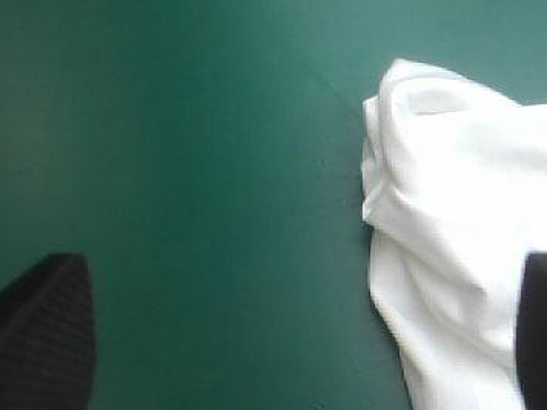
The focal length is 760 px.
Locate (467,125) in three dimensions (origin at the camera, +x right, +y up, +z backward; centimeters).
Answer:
(11.0, 4.5, -42.3)

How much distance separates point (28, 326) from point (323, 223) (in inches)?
13.11

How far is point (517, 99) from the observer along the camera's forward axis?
428 mm

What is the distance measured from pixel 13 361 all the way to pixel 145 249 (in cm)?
34.5

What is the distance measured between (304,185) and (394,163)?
2.06 inches

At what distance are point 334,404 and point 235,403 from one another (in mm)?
50

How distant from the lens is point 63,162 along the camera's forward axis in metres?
0.460

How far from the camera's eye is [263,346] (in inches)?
16.26

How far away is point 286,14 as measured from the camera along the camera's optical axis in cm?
46.6

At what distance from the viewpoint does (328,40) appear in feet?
1.500

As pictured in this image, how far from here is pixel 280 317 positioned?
0.416m

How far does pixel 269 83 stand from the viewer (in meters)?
0.455

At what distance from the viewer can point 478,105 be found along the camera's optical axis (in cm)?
42.5

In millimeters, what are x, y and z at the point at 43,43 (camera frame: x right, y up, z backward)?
(-147, 104, -486)

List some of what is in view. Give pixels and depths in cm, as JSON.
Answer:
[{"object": "T-shirt", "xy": [540, 192], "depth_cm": 41.2}]
